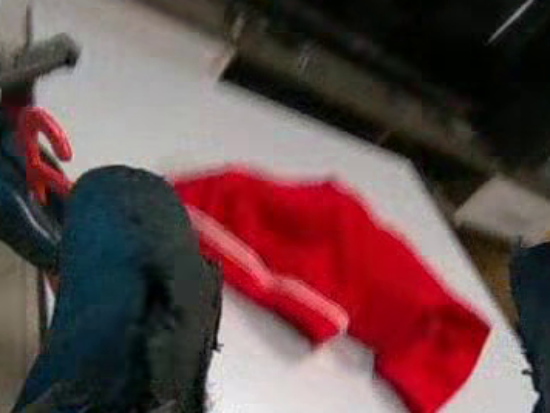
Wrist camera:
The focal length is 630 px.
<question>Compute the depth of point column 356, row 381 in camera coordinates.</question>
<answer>605 millimetres</answer>
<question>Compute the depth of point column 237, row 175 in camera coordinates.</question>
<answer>673 millimetres</answer>
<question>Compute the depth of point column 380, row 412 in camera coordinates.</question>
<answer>596 millimetres</answer>
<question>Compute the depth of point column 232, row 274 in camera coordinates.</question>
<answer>593 millimetres</answer>
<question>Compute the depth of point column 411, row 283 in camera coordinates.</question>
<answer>663 millimetres</answer>
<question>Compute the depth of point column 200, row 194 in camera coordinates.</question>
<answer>648 millimetres</answer>
